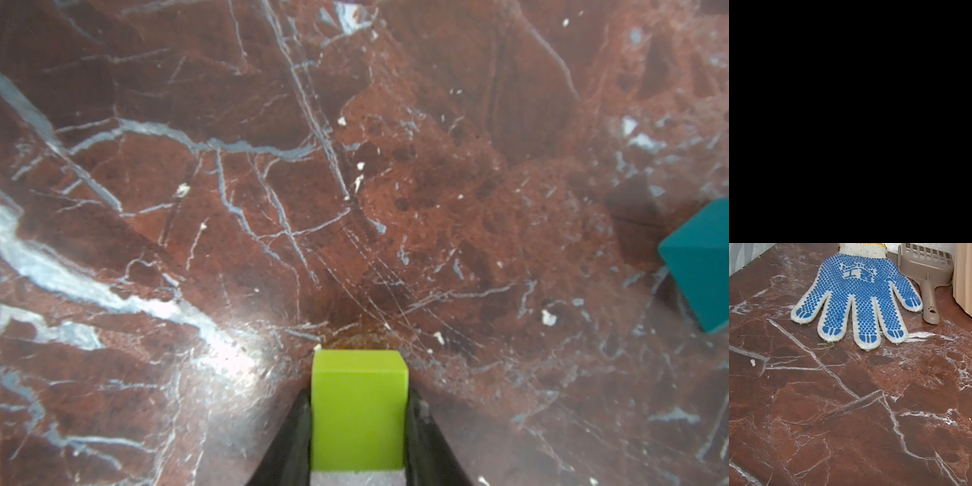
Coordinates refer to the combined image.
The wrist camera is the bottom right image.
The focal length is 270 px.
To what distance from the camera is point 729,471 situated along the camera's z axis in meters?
0.219

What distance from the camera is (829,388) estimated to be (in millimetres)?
271

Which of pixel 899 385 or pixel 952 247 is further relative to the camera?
pixel 952 247

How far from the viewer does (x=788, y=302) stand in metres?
0.361

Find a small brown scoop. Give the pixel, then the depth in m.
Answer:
[926, 274], 0.400 m

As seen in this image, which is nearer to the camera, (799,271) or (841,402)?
(841,402)

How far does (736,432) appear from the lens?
0.791 ft

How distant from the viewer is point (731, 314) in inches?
13.43

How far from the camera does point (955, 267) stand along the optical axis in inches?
13.91

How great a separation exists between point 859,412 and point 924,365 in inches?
3.70

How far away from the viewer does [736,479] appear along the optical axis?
215 mm

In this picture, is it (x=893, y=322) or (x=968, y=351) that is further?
(x=893, y=322)

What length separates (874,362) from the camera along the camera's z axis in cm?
29.5

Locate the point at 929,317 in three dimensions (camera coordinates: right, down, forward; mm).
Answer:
(101, -55, 335)

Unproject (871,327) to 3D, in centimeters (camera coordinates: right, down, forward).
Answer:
(2.7, -3.9, 32.3)

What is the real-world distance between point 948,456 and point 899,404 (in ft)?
0.221

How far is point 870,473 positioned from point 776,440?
0.080 metres

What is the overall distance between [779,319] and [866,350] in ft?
0.338
